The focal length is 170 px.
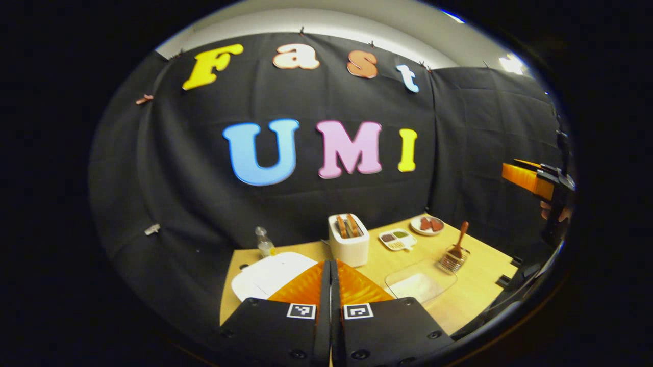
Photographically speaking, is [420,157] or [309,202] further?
[420,157]

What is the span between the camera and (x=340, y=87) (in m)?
0.69

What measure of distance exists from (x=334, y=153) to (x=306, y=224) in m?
0.42

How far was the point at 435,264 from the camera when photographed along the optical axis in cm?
47.5

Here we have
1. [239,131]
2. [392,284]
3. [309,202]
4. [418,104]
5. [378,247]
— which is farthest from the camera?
[418,104]

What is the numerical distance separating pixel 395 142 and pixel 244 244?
1033 mm

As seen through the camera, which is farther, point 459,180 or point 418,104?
point 459,180

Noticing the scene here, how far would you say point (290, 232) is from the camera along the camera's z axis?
2.536ft

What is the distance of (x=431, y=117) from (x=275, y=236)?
135.0 centimetres

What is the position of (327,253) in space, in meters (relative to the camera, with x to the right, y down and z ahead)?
(0.003, 0.347, 0.688)

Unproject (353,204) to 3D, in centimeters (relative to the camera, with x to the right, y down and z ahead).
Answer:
(13.9, 11.1, 84.9)

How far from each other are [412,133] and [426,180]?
390mm

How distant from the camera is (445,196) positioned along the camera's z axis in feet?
3.50

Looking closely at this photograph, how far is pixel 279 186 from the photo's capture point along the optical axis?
2.334 feet

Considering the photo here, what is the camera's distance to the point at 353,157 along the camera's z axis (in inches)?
31.05

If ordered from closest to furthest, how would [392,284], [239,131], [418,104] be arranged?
1. [392,284]
2. [239,131]
3. [418,104]

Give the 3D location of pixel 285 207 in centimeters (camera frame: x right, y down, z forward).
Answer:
(-19.2, 11.2, 74.1)

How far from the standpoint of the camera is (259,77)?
0.55m

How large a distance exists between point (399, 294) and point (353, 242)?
0.26 metres

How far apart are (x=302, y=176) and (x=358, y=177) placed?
11.20 inches

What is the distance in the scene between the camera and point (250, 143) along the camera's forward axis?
0.63m

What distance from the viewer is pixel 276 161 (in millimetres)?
683

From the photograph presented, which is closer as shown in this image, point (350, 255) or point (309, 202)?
point (350, 255)
